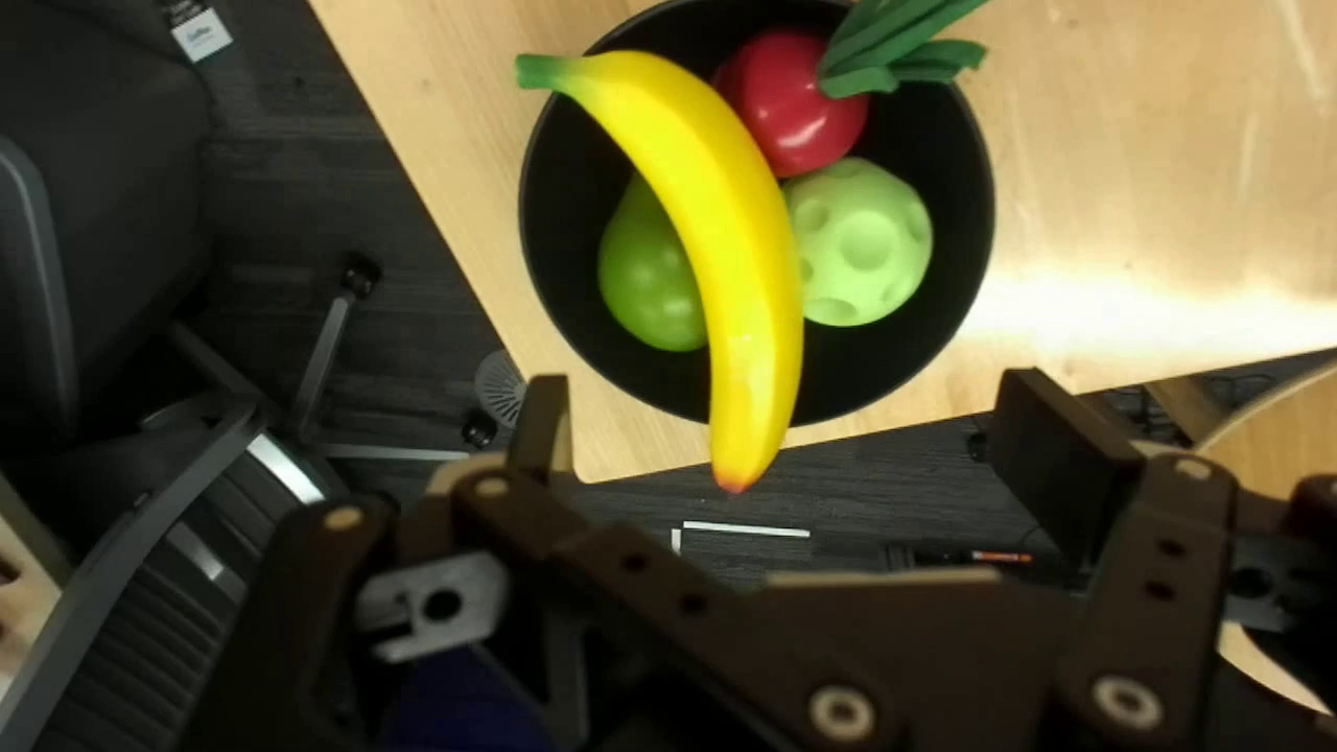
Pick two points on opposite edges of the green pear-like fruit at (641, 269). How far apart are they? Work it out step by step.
Physical span ≈ 6.1 cm
Endpoints: (620, 203), (669, 351)
Span in pixels = √((669 - 620)² + (351 - 203)²) = 156 px
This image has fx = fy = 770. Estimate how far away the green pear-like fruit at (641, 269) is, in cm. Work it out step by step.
Distance from the camera = focal length · physical span / span in pixels = 770 · 6.1 / 156 = 30.1 cm
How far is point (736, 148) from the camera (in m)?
0.24
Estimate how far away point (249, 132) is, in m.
1.27
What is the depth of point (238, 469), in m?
1.10
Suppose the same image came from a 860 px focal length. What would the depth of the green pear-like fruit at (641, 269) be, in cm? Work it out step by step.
Distance from the camera = focal length · physical span / span in pixels = 860 · 6.1 / 156 = 33.6 cm
